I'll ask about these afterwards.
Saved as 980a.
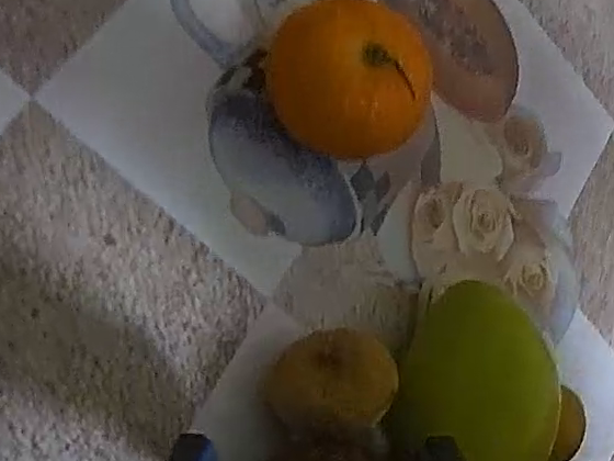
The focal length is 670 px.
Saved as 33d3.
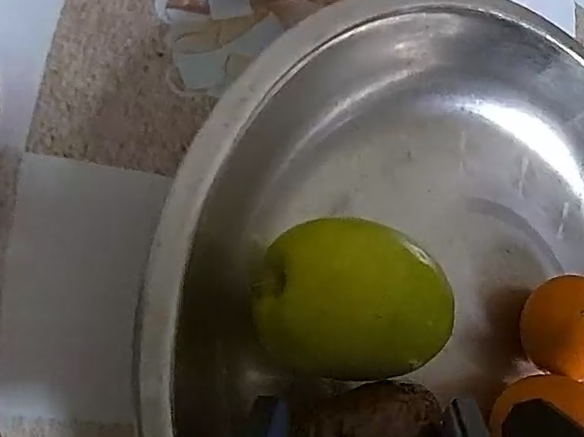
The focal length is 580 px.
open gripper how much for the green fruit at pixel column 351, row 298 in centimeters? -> 5.0
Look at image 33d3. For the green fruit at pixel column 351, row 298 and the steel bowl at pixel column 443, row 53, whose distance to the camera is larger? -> steel bowl
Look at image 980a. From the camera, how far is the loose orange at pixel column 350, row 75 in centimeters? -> 13.3
